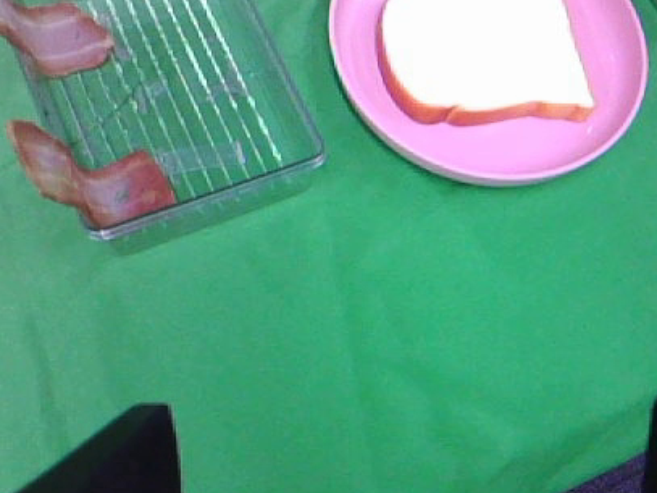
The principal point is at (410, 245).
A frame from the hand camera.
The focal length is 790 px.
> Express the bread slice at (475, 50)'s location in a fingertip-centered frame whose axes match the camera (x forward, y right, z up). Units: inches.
(15.3, 1.6, 6.1)
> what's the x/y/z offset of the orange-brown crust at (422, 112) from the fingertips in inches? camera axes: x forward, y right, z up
(14.9, 0.3, 4.5)
